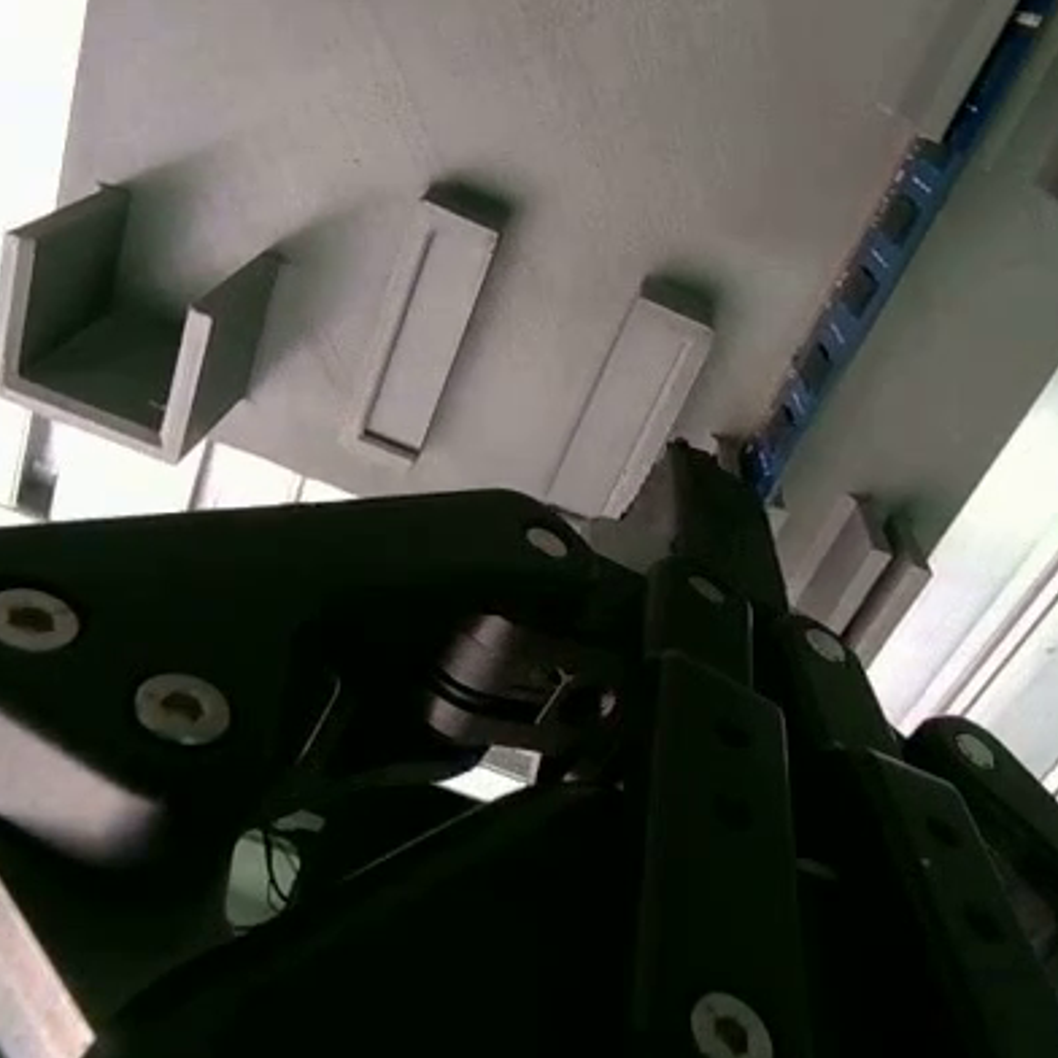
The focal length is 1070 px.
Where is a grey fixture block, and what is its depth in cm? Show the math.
Location: (446, 255)
Edge pixels: (381, 316), (460, 345)
Span in the image = sqrt((460 - 381)^2 + (345 - 316)^2) = 84 px
Real span ≈ 1.7 cm
Depth = focal length * real span / span in the image = 1070 * 1.7 / 84 = 21.7 cm
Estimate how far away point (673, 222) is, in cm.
21.6
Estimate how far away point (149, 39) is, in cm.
20.0
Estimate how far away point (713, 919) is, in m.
0.07
